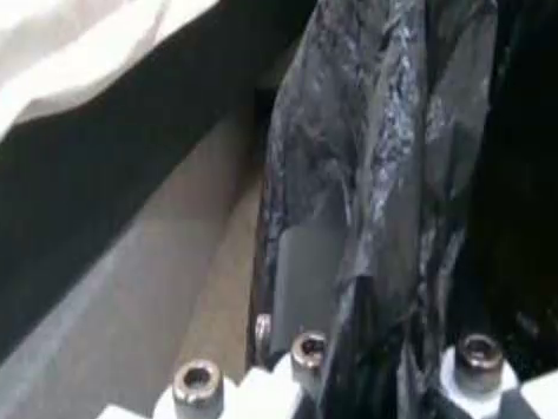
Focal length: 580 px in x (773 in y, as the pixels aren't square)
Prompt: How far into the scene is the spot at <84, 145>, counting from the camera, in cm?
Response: 46.4 centimeters or so.

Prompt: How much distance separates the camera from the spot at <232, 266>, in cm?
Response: Its depth is about 80.3 centimeters.

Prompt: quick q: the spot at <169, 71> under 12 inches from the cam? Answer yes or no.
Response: No

